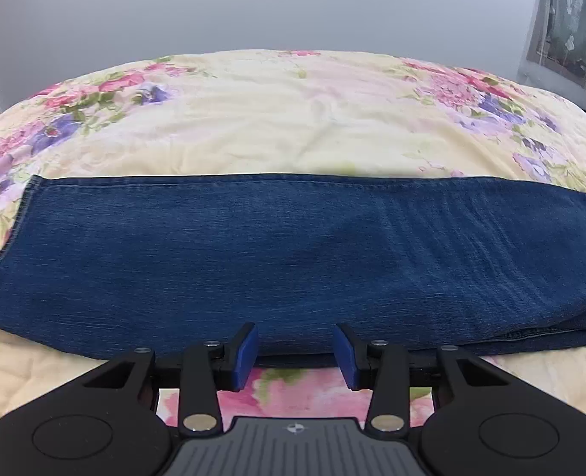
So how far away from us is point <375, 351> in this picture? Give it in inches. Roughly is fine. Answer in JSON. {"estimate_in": 4}
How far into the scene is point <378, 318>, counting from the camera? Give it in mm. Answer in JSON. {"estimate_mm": 199}
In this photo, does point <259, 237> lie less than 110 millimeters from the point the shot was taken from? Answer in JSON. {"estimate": false}
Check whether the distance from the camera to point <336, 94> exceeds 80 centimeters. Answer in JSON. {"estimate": false}
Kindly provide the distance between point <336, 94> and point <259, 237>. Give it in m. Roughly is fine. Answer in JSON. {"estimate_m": 0.32}
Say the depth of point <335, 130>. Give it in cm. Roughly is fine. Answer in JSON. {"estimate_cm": 37}
